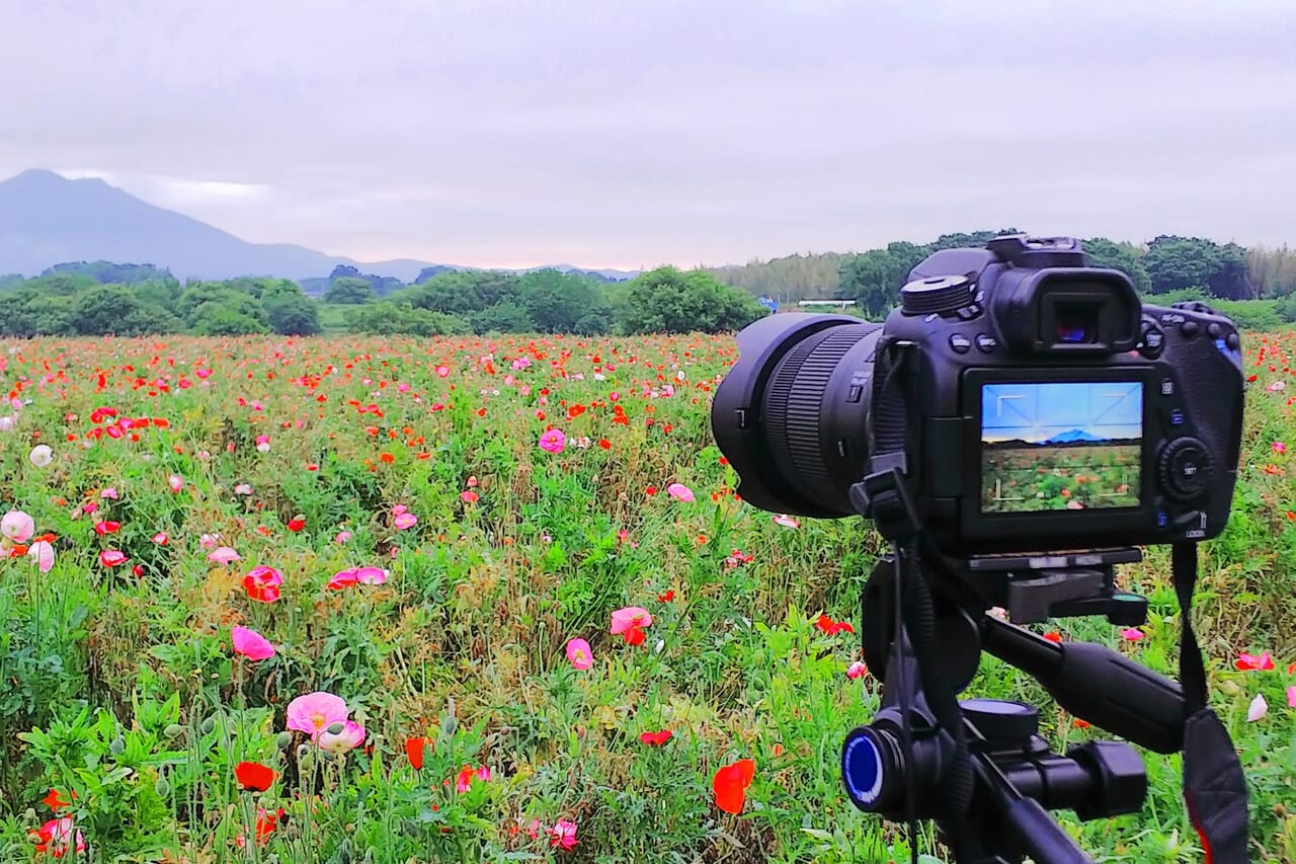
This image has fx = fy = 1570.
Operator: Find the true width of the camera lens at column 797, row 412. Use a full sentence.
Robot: A gripper closing on the camera lens at column 797, row 412 needs an opening of about 0.078 m.
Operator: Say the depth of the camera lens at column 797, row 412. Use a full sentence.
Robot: Measured from the camera, the camera lens at column 797, row 412 is 0.603 m away.
